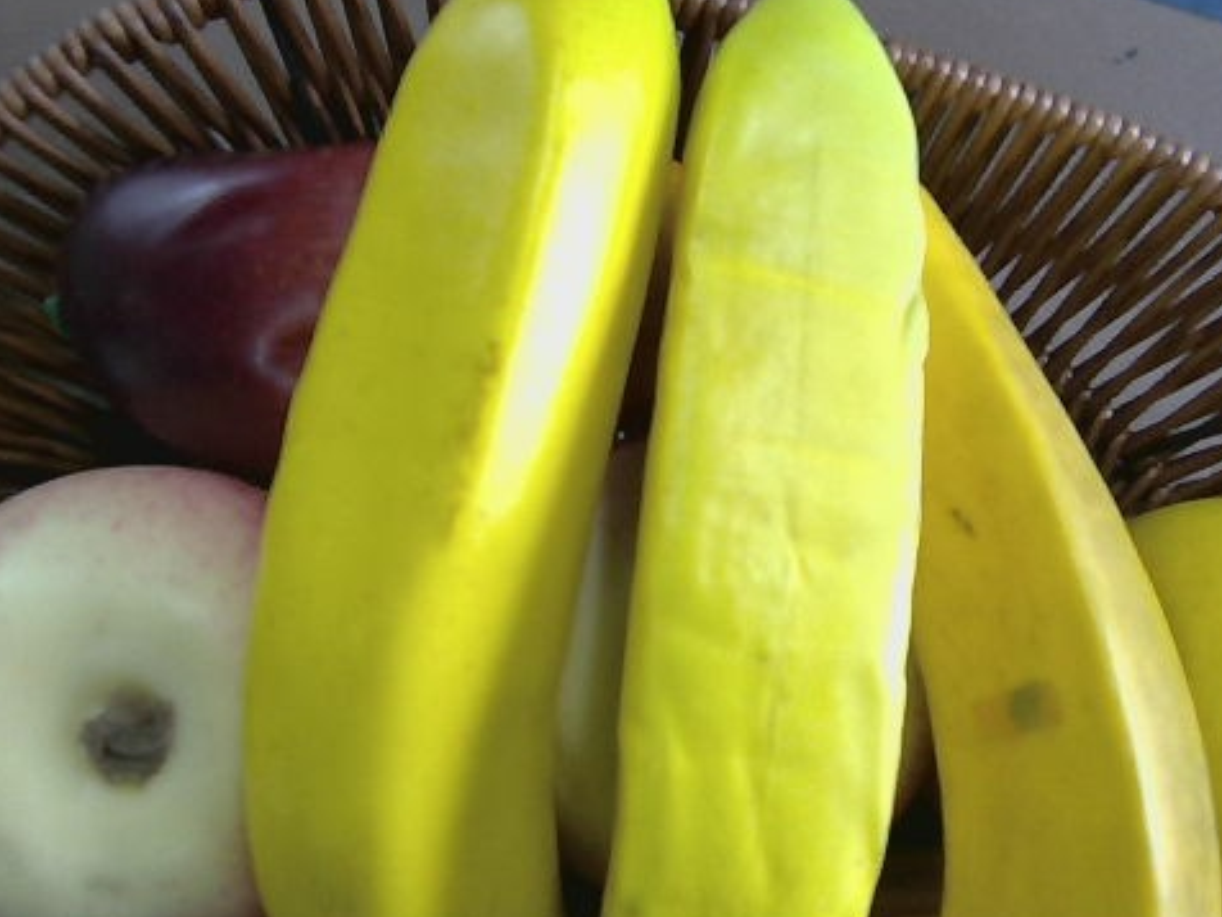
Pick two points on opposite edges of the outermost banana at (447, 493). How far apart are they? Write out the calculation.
Real size: about 4.1 cm
Endpoints: (277, 474), (591, 509)
Size in the image = sqrt((591 - 277)^2 + (509 - 474)^2) = 316 px
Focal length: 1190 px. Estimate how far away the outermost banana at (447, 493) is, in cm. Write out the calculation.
Distance from the camera = focal length * real size / size in the image = 1190 * 4.1 / 316 = 15.4 cm
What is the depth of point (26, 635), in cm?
17.2
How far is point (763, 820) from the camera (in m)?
0.14
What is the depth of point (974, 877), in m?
0.16
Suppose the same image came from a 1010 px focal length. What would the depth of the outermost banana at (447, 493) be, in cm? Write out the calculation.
Distance from the camera = focal length * real size / size in the image = 1010 * 4.1 / 316 = 13.1 cm
